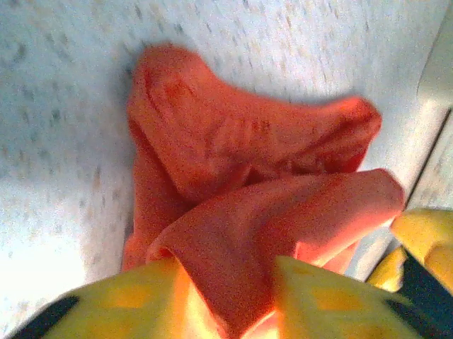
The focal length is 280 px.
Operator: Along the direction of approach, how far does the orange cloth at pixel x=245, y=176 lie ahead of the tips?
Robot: 62 mm
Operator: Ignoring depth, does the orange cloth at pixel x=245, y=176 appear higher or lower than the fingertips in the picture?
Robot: higher
